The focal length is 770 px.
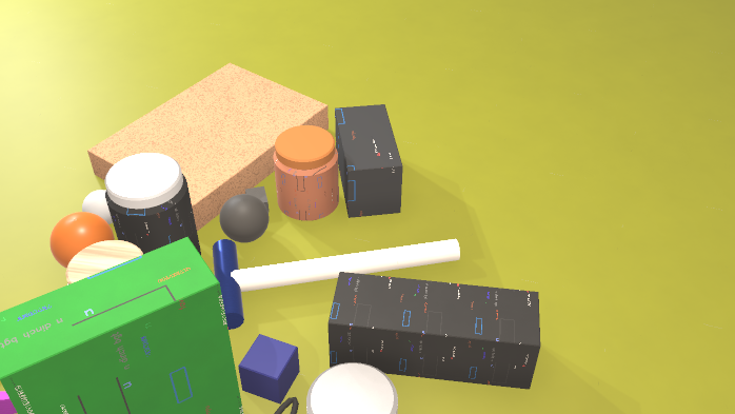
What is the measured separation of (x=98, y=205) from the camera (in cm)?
90.2

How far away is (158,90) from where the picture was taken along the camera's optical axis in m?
1.15

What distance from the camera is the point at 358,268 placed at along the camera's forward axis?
856 millimetres

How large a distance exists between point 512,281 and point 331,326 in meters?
0.24

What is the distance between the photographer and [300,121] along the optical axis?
3.349ft

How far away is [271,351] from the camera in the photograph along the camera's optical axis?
743 mm

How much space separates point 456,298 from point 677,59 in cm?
70.5

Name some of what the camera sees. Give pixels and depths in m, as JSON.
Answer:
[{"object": "ball", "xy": [77, 235], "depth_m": 0.832}, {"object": "box", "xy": [436, 329], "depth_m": 0.726}, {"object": "jar", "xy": [150, 201], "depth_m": 0.779}]

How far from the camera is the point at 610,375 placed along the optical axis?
0.77 meters

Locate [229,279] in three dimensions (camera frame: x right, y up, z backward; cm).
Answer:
(-14.9, -7.8, -83.2)

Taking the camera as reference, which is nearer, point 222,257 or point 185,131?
point 222,257

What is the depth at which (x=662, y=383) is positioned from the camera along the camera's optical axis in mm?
765

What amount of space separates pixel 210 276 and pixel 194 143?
1.458 feet

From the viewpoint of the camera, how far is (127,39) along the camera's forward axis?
4.109 feet

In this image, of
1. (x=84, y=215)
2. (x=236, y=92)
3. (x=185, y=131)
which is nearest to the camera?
(x=84, y=215)

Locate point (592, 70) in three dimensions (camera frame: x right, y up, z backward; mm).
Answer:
(353, 215, -1198)

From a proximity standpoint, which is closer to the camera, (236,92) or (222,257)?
(222,257)

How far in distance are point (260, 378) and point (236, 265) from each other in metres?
0.17
